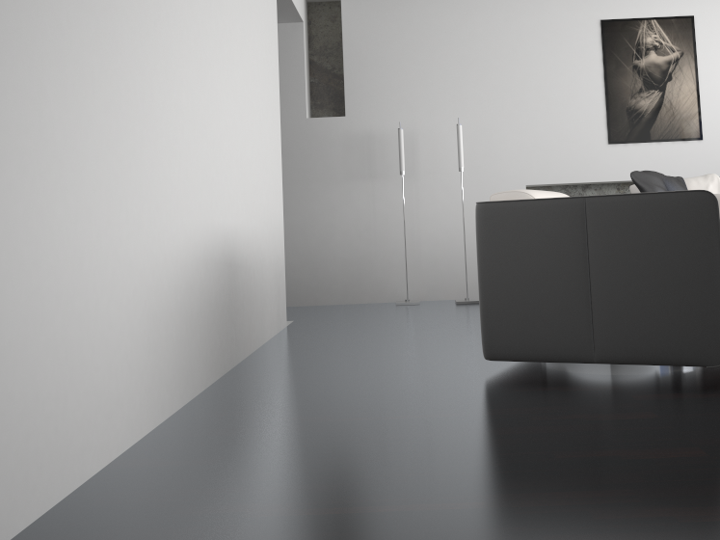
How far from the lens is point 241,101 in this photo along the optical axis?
409 centimetres

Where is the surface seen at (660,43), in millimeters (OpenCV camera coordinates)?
(2395, -1787, 6493)

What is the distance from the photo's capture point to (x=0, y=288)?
1703 mm

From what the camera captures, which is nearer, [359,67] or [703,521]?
[703,521]

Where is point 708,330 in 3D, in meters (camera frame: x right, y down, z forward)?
(1.20, 0.21, 2.93)

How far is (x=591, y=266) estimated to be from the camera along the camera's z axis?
3.10m

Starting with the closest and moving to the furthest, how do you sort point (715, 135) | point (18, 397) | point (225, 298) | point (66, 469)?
point (18, 397) < point (66, 469) < point (225, 298) < point (715, 135)

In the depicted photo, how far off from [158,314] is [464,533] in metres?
1.40

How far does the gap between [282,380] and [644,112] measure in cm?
436

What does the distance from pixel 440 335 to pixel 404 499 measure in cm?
272

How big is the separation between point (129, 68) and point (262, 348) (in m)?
2.17

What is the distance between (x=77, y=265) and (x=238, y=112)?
2.07 m

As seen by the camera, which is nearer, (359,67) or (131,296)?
(131,296)

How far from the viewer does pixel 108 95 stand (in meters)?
2.29

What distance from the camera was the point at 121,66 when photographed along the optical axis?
2.39 meters

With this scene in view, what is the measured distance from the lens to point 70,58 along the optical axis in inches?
80.0

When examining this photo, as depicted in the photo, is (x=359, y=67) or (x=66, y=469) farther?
(x=359, y=67)

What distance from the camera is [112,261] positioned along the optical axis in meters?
2.32

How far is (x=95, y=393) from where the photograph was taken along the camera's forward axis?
220cm

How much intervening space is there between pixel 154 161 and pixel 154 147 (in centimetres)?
5

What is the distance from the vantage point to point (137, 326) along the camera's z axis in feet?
8.27

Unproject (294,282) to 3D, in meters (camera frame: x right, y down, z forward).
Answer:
(-0.51, 0.09, 6.77)

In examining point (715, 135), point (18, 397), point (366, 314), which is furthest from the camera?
point (715, 135)
